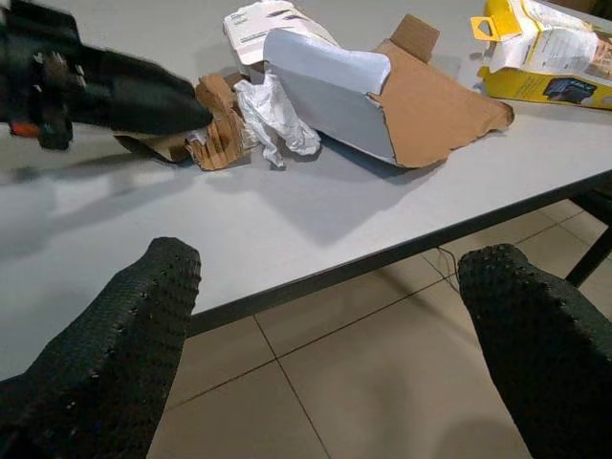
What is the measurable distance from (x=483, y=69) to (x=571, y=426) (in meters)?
0.338

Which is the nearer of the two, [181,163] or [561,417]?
[561,417]

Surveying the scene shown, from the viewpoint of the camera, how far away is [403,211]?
0.757 feet

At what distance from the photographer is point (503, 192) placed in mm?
252

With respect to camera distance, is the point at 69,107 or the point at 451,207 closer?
the point at 69,107

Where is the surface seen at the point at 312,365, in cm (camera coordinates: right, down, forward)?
(1.3, 31.5, 87.3)

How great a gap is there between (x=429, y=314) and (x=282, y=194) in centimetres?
85.2

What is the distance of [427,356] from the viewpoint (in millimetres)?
901

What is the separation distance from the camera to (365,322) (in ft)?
3.132

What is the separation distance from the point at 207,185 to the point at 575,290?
20.0 cm

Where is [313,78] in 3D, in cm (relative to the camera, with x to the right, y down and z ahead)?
(0.4, -8.0, 21.2)

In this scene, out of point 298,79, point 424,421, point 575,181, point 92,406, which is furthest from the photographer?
point 424,421

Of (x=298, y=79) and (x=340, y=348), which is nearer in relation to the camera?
(x=298, y=79)

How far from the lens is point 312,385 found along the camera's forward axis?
84.5 cm

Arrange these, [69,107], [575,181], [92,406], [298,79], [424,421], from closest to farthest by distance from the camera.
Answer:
[92,406]
[69,107]
[298,79]
[575,181]
[424,421]

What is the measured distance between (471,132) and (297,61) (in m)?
0.156

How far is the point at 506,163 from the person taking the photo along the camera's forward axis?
0.277 meters

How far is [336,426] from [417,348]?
26.2cm

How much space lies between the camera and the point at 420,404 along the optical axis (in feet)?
2.713

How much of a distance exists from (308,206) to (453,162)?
0.378ft

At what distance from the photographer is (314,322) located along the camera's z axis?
3.109ft

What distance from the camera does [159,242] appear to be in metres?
0.089

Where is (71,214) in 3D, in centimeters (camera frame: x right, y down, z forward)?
(-12.7, -0.6, 21.0)
